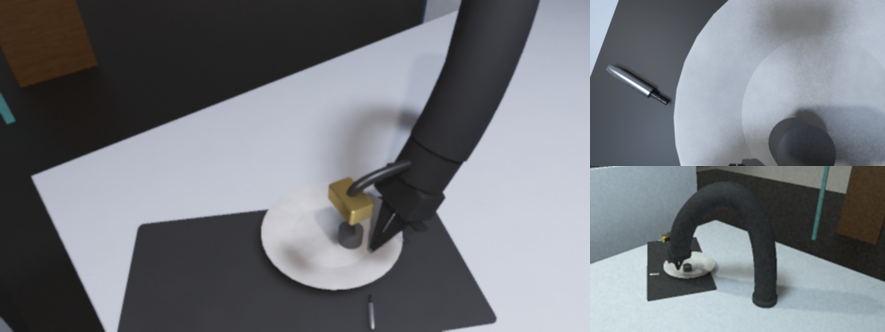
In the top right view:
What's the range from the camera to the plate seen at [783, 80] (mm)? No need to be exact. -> I'd estimate 134 mm.
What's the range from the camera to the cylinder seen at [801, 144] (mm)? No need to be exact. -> I'd estimate 110 mm.
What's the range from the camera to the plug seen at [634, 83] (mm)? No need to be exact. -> I'd estimate 126 mm.
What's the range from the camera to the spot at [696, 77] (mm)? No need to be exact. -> I'd estimate 119 mm.
